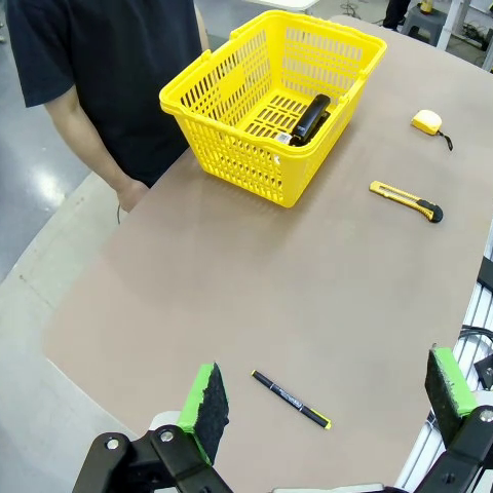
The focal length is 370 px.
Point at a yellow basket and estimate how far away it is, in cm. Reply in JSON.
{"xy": [244, 92], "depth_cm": 68.4}
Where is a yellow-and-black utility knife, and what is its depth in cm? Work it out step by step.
Position in the image: (422, 205)
Edge pixels: (373, 182), (442, 217)
Size in pixels = √((442 - 373)² + (217 - 182)²) = 77 px
Physical size ≈ 14.4 cm
Distance = focal length · physical size / size in pixels = 370 · 14.4 / 77 = 69.2 cm
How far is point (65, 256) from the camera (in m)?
1.522
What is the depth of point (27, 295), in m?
1.413
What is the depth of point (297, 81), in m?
0.743
